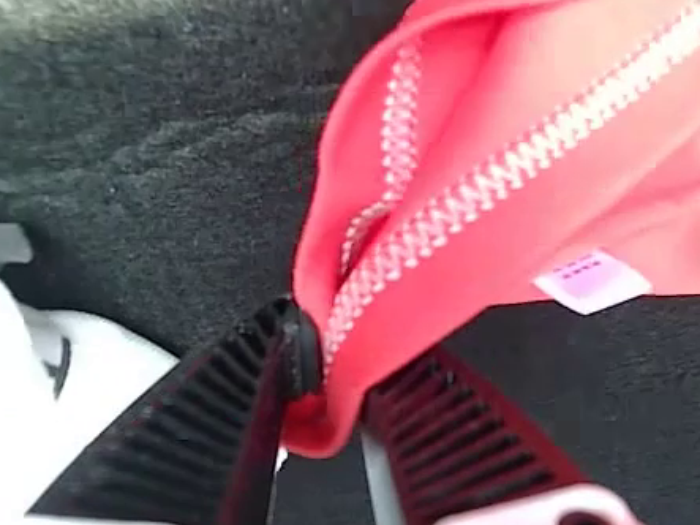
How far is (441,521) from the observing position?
0.08 m

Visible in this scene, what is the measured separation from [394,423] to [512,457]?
18mm

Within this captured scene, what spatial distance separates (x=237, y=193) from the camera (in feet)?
0.53

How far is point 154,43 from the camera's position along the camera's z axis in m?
0.14

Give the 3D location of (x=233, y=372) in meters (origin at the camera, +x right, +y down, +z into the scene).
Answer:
(-0.018, 0.016, 0.111)

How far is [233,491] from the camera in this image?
0.09m

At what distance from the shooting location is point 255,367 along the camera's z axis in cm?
11.4

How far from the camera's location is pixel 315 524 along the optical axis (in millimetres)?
234

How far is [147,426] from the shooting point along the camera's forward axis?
97 mm

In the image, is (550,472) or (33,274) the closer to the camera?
(550,472)

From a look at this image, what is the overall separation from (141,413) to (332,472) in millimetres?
129

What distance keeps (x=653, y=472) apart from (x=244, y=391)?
0.17 m

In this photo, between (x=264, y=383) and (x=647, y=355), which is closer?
(x=264, y=383)

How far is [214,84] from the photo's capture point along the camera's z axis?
0.15 meters

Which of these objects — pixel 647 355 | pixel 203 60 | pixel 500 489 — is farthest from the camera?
pixel 647 355

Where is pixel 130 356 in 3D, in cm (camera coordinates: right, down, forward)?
(-5.3, 2.3, 18.0)

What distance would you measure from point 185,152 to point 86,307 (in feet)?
0.17
